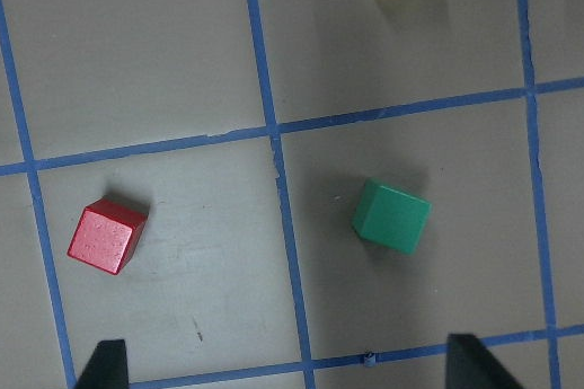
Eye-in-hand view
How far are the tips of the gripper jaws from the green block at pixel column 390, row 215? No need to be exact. 12 inches
